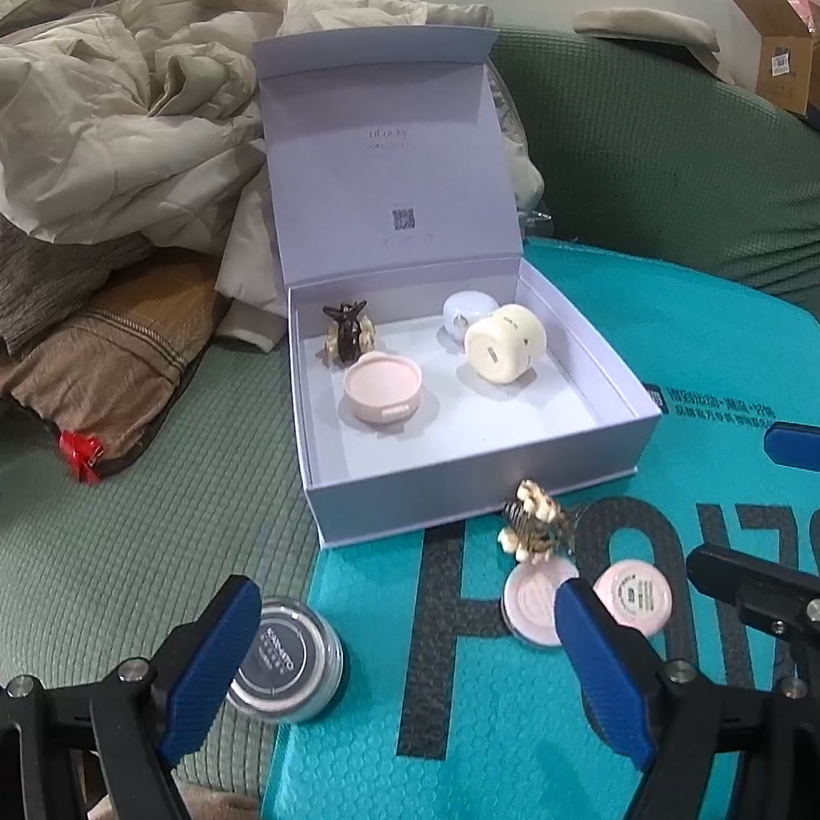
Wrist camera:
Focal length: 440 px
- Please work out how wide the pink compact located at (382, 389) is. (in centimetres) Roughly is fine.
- 6 centimetres
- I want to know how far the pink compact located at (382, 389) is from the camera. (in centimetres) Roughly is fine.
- 31 centimetres
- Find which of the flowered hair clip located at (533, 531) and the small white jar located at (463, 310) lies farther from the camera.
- The small white jar
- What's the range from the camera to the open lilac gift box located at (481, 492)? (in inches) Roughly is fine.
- 10 inches
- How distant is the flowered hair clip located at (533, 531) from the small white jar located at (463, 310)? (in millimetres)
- 205 millimetres
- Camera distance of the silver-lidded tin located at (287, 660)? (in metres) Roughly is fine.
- 0.19 metres
